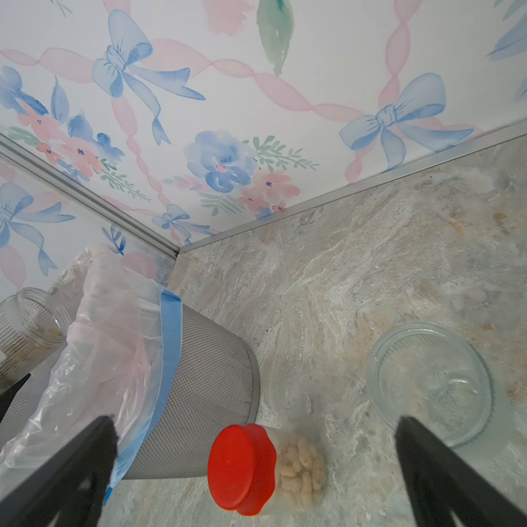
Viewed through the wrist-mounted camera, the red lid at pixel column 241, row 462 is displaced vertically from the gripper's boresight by 192 millimeters down.
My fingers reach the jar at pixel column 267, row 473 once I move 6 millimeters right, 196 millimeters down and 101 millimeters forward.
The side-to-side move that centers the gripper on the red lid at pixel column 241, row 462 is 19 millimeters left.
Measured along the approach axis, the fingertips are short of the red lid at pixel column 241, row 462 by 108 millimeters.
